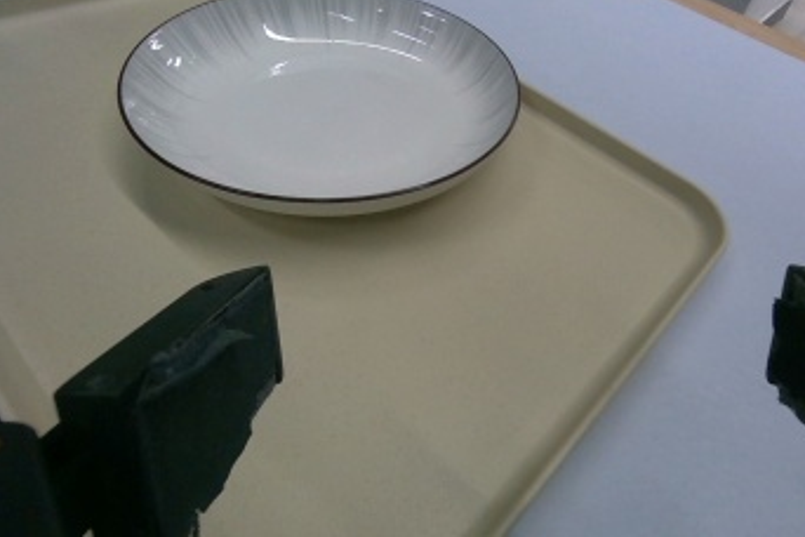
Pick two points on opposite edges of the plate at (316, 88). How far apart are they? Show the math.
Physical size ≈ 17.3 cm
Edges: (118, 101), (519, 101)
Size in pixels = 519 − 118 = 401 px
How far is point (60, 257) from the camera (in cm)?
19.5
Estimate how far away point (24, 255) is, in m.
0.193
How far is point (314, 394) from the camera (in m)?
0.174
